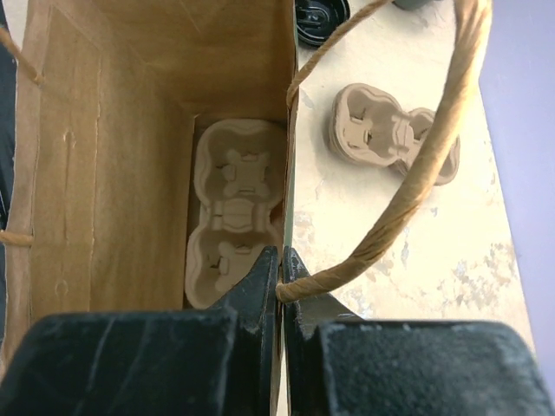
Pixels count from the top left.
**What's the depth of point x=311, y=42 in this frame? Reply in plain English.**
Looking through the camera, point x=311, y=42 is about 46.3 cm away.

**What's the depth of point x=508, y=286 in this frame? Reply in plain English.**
Looking through the camera, point x=508, y=286 is about 62.2 cm away.

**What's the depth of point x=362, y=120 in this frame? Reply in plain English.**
Looking through the camera, point x=362, y=120 is about 49.2 cm away.

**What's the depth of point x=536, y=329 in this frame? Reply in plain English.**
Looking through the camera, point x=536, y=329 is about 63.1 cm away.

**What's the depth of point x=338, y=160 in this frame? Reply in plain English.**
Looking through the camera, point x=338, y=160 is about 49.4 cm away.

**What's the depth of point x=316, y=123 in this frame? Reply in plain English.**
Looking through the camera, point x=316, y=123 is about 48.4 cm away.

